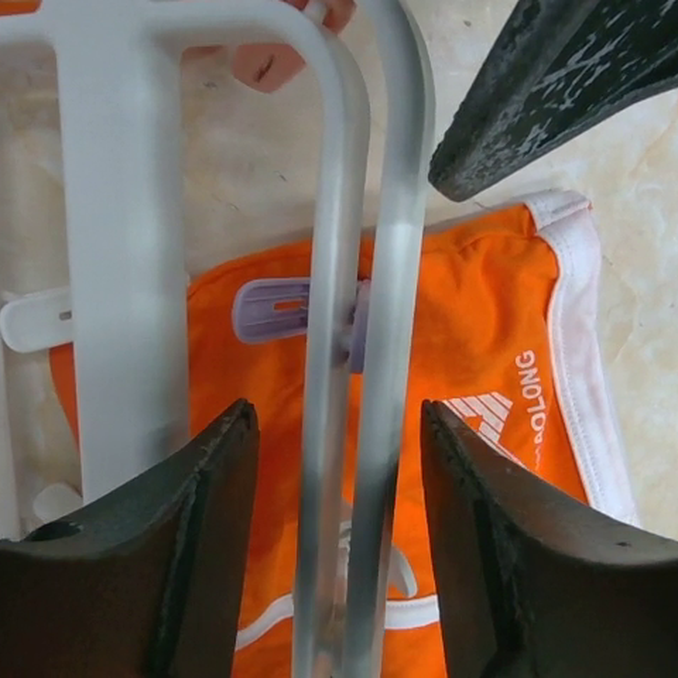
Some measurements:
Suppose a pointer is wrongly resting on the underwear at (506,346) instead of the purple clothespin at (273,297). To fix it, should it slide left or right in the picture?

Left

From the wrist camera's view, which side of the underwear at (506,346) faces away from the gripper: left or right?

Right

